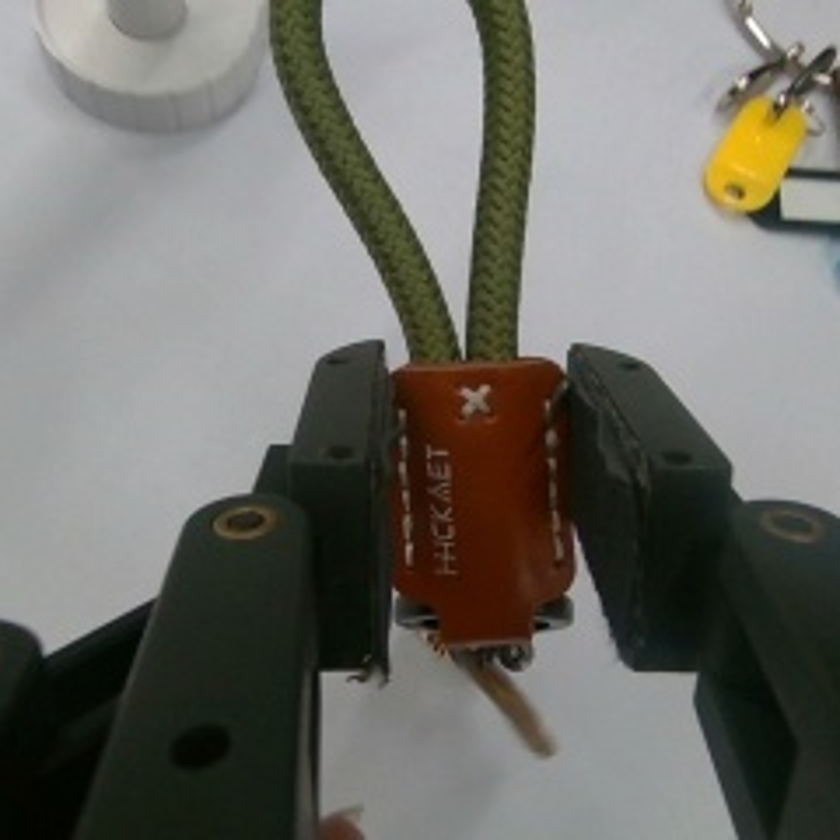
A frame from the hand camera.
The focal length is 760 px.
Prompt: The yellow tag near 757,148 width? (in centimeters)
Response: 2.1 cm.

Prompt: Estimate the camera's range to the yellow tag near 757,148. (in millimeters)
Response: 235 mm.

